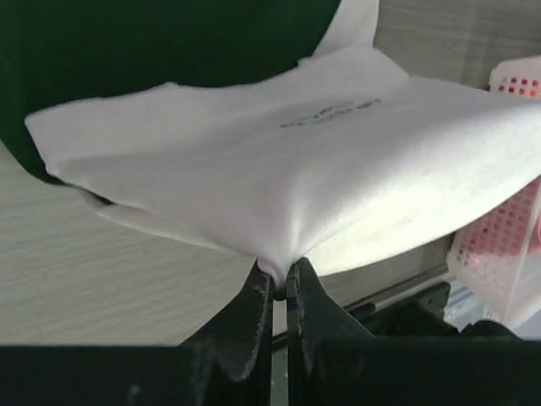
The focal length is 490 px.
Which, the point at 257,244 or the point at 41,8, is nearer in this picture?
the point at 257,244

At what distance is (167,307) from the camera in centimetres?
36.5

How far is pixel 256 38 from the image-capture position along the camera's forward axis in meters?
0.335

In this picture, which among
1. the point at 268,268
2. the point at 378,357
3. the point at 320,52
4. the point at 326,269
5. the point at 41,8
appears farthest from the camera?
the point at 320,52

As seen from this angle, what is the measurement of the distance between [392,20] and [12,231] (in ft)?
1.111

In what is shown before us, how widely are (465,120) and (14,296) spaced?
26.7 cm

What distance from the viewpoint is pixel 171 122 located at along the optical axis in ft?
0.951

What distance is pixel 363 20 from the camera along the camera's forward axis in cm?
39.6

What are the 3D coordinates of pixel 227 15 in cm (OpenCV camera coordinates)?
(-2.7, -12.2, 31.4)

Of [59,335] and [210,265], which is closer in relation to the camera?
[59,335]

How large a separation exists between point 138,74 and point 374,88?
0.163m

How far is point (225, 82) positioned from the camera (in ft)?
1.085

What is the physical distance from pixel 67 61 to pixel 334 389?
27.3 cm

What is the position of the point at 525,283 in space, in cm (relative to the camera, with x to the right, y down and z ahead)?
(35.2, 11.1, 64.9)

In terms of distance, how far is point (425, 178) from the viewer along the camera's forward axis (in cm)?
18.1

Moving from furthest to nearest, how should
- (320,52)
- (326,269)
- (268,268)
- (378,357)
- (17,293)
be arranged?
(320,52)
(17,293)
(326,269)
(268,268)
(378,357)

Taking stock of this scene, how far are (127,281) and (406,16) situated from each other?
0.327m

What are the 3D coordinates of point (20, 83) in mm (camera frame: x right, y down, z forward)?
(-129, -62, 255)

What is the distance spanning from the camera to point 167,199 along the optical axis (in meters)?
0.189

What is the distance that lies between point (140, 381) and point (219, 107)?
28.8cm

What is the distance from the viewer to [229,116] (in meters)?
0.307

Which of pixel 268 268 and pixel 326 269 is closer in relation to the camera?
pixel 268 268

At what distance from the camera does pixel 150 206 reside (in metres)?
0.192
